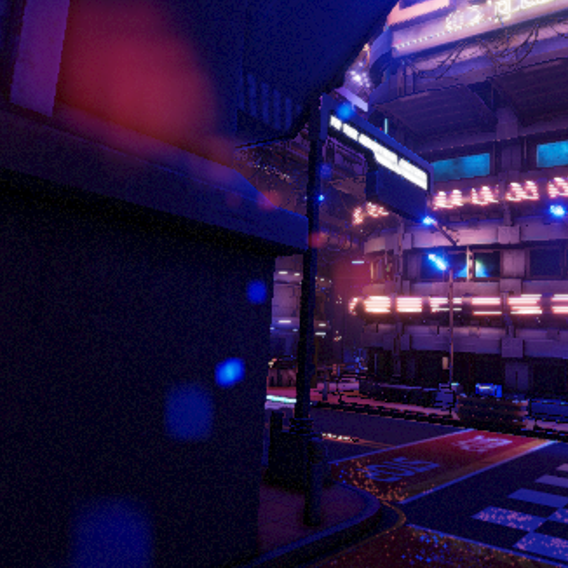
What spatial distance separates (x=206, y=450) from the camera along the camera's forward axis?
19.8ft

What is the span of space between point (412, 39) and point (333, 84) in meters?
16.5

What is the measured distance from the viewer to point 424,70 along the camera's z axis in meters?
26.1

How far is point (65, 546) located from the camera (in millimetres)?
4827

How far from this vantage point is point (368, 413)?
22.3m

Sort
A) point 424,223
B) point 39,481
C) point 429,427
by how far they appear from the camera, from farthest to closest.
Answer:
point 424,223 > point 429,427 > point 39,481

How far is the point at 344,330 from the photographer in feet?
201

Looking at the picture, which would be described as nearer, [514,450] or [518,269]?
[514,450]

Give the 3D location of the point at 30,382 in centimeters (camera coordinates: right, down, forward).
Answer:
(-200, 74, 456)

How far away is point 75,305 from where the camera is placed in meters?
4.85

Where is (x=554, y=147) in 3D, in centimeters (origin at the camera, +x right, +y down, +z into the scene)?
(1173, -601, 2333)

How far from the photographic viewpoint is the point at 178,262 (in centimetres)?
573

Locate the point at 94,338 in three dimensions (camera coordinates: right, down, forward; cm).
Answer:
(-165, 44, 500)

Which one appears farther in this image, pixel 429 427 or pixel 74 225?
pixel 429 427

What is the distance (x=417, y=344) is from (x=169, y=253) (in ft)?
70.8

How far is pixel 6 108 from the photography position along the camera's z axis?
4397 mm

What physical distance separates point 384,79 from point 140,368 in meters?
28.4

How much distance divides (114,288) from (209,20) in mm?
3705

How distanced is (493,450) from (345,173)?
91.1ft

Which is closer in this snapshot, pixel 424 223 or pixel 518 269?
pixel 518 269

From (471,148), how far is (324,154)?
13.6m

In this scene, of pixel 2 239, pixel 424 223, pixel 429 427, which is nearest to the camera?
pixel 2 239

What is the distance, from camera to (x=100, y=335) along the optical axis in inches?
198
